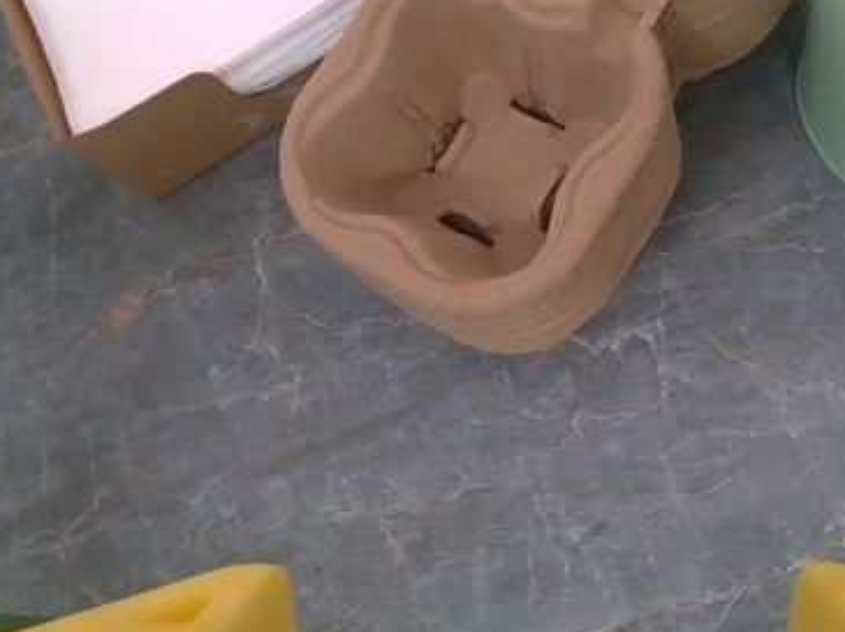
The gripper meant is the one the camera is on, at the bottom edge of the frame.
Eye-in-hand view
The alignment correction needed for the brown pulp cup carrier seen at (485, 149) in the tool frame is 18 millimetres to the left and 25 millimetres down.
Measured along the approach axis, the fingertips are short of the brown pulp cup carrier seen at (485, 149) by 219 millimetres.
